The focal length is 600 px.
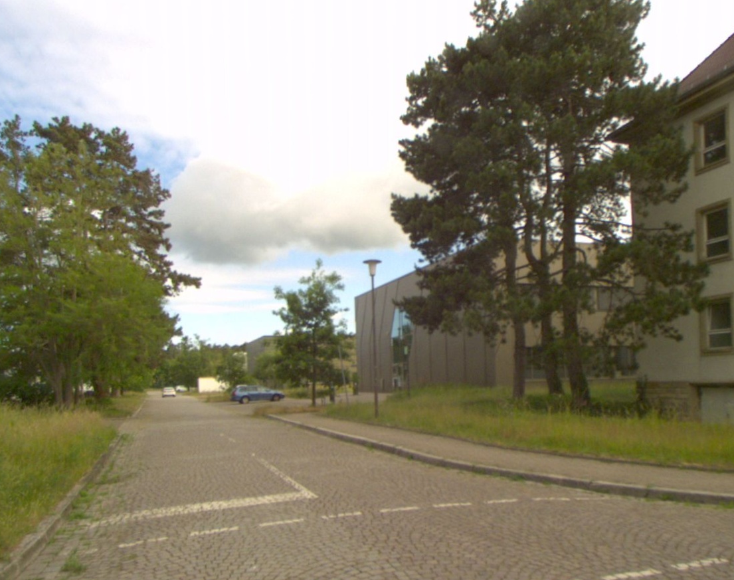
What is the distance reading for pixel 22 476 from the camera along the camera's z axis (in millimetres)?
8488

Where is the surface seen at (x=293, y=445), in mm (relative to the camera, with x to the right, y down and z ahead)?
(-1950, 4125, 15540)

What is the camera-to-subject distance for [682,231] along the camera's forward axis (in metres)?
24.6

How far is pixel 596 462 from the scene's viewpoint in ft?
33.3

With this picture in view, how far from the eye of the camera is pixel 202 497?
8742mm

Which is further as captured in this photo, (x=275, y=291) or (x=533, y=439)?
(x=275, y=291)

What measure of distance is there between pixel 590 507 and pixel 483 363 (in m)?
31.3

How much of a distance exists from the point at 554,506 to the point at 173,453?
10.1 m

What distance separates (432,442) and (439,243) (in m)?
10.0

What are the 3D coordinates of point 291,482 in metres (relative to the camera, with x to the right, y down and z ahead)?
(-1.27, 3.21, 9.73)

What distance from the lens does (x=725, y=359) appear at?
2211 cm

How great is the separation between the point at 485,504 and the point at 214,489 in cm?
428

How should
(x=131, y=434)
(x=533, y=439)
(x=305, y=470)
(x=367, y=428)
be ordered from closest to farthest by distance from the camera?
(x=305, y=470) → (x=533, y=439) → (x=367, y=428) → (x=131, y=434)

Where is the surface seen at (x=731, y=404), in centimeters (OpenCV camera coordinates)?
(1366, 433, 2211)

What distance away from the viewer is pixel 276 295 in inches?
1257

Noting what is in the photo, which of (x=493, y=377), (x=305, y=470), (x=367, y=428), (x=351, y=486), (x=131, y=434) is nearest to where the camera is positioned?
(x=351, y=486)

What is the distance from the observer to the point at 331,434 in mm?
17822

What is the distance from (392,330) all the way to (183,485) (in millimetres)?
44564

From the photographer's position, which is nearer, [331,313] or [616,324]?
[616,324]

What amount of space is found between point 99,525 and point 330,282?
80.6ft

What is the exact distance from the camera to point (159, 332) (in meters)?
30.4

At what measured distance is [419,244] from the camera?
25.3 metres

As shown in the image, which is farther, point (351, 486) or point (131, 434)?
point (131, 434)
